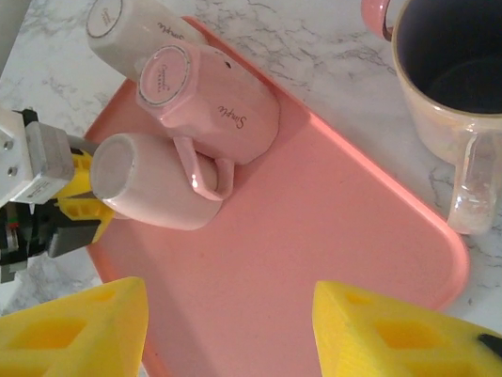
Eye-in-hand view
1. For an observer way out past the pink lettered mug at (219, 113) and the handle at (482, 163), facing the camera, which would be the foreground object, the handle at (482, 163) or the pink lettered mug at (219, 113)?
The pink lettered mug.
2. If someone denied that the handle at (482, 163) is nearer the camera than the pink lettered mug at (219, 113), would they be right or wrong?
Wrong.
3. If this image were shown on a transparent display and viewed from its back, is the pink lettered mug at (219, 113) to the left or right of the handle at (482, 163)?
Right.
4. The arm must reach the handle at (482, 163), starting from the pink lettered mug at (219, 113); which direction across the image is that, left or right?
Right.
